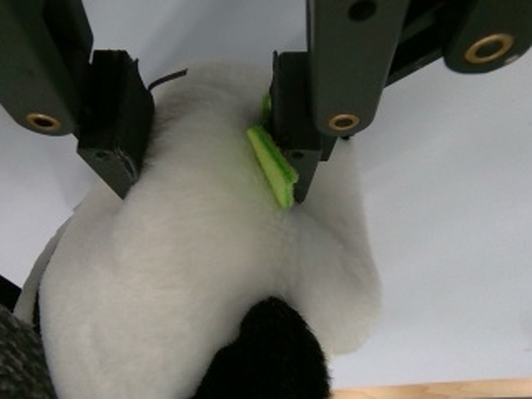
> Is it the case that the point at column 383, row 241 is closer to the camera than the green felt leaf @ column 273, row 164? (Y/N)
N.
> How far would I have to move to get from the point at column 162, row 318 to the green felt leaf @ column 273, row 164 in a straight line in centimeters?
About 5.3 cm.
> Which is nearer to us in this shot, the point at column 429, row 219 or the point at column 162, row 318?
The point at column 162, row 318.
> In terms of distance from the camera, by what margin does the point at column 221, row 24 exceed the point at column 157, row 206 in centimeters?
About 8.2 cm.
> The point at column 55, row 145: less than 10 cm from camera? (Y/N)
N.
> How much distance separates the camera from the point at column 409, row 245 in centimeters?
About 22.2 cm.
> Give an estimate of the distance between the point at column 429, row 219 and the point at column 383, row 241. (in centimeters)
About 3.1 cm.
